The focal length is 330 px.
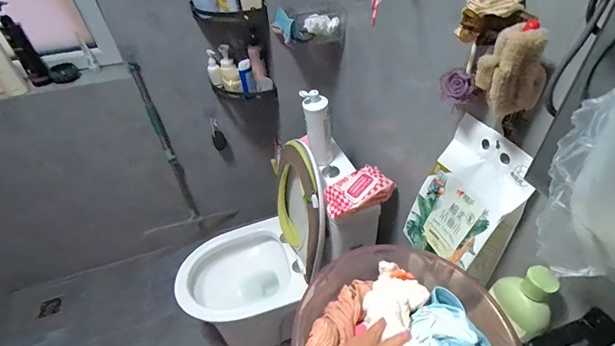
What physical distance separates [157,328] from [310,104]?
1.23 metres

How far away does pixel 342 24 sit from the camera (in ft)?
3.35

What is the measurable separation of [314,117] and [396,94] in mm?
302

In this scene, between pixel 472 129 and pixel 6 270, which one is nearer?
pixel 472 129

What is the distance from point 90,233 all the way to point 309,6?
140.6 cm

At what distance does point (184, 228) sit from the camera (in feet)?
5.69

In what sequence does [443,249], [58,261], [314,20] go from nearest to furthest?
[443,249] < [314,20] < [58,261]

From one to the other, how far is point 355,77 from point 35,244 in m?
1.54

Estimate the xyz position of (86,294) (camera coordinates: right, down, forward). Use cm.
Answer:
(-104.0, 57.4, 154.9)

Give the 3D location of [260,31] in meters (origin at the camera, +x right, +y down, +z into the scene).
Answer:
(-0.161, -0.485, 1.122)

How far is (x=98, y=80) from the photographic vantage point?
1270mm

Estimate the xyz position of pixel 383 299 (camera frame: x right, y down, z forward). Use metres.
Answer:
(0.132, 0.219, 0.570)

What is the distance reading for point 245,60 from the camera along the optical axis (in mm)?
1118

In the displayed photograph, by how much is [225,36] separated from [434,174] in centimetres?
88.9

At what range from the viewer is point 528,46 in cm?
40.5

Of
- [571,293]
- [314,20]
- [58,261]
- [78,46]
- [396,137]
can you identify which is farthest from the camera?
[58,261]

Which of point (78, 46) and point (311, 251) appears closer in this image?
point (311, 251)

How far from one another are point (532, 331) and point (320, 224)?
0.55 m

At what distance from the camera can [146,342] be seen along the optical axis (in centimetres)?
142.2

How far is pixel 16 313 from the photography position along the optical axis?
1.42m

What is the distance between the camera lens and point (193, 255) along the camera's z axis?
126.0 cm

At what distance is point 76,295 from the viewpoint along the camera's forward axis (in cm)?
153.0

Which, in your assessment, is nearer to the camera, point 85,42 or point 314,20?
point 314,20
